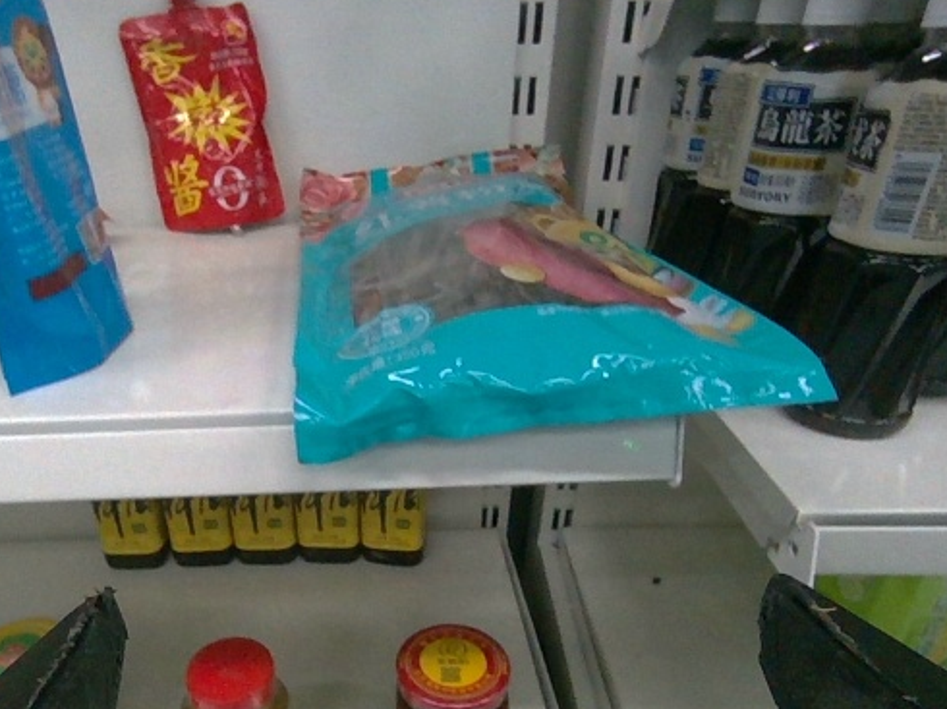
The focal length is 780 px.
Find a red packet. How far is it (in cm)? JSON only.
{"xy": [192, 58], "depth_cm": 54.8}
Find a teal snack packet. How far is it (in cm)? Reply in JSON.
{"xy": [468, 310], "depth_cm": 32.3}
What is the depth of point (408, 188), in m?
0.551
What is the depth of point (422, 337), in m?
0.312
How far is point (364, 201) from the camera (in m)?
0.559
